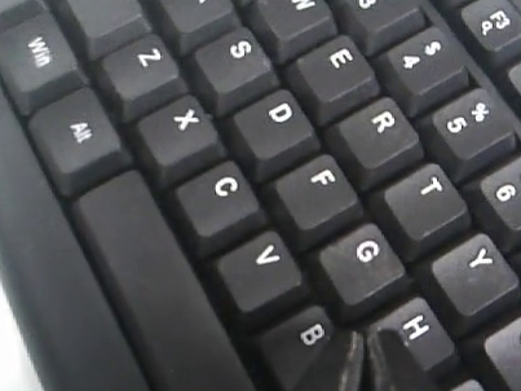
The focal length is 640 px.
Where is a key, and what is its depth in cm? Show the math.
Location: (189, 357)
Edges: (131, 339), (207, 301)
Size in the image = sqrt((207 - 131)^2 + (339 - 301)^2) = 85 px
Physical size ≈ 1.8 cm
Distance = focal length * physical size / size in the image = 640 * 1.8 / 85 = 13.6 cm
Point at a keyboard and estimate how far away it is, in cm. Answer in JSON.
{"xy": [277, 146], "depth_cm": 14.2}
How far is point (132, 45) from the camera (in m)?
0.151
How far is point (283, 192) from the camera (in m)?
0.138
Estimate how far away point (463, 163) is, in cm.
14.0
